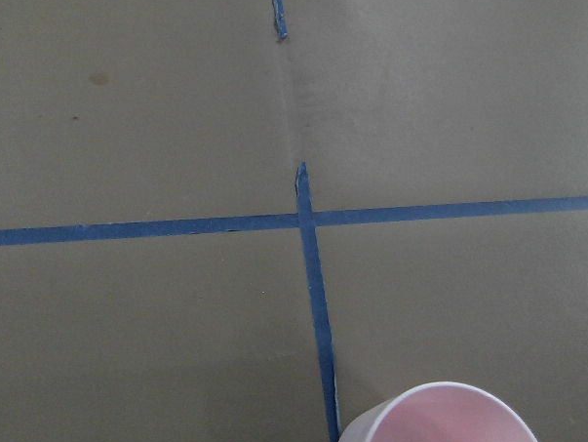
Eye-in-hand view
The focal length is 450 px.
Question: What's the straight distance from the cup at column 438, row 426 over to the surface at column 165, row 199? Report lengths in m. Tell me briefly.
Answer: Close to 0.203 metres.

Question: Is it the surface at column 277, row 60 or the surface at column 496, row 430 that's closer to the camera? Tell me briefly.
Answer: The surface at column 496, row 430 is nearer.

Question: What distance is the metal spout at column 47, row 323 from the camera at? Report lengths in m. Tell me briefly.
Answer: I'd need a view that shows the metal spout, and this one doesn't.

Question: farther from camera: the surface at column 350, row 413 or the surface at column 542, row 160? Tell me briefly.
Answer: Probably the surface at column 542, row 160.

